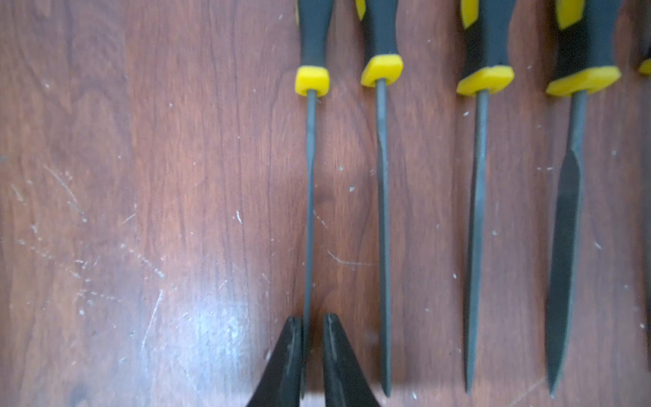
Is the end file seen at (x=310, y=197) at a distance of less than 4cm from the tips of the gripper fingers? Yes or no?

no

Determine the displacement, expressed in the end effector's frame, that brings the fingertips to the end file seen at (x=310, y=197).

left 0.3cm, up 4.7cm, forward 2.2cm

